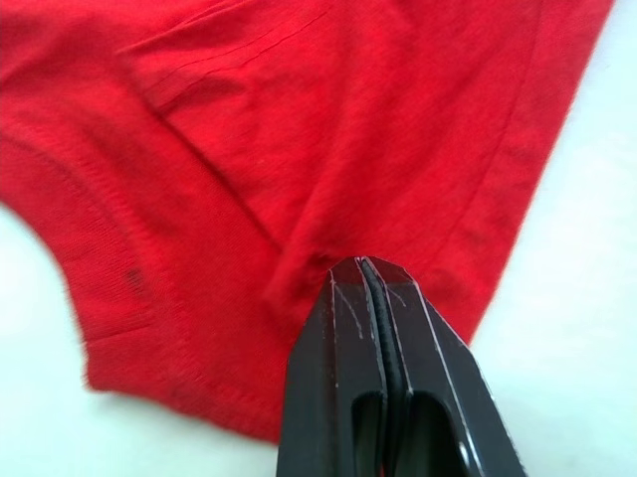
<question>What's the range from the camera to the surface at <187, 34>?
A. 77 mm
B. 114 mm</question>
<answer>B. 114 mm</answer>
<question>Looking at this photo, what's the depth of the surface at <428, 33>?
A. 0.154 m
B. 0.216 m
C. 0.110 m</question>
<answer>C. 0.110 m</answer>
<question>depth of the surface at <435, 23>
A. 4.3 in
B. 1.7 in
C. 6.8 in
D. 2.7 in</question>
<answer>A. 4.3 in</answer>
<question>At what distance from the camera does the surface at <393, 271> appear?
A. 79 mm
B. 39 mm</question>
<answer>A. 79 mm</answer>
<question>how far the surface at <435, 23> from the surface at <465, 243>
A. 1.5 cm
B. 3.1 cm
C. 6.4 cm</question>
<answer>C. 6.4 cm</answer>
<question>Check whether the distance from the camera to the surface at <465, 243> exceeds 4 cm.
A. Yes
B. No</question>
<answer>A. Yes</answer>
